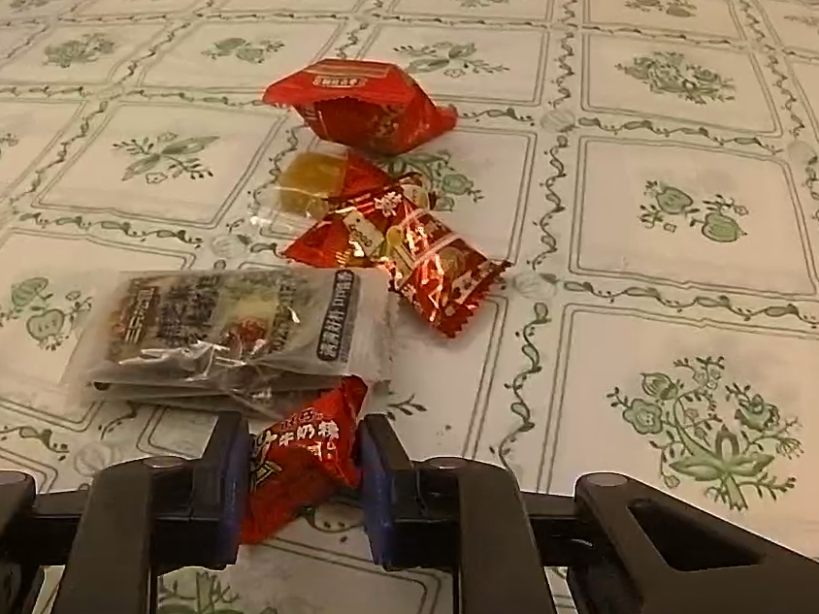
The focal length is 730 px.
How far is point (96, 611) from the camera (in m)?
0.06
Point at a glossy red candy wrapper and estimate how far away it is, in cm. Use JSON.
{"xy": [387, 228], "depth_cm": 20.8}
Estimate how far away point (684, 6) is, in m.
0.34
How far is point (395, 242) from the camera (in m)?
0.20
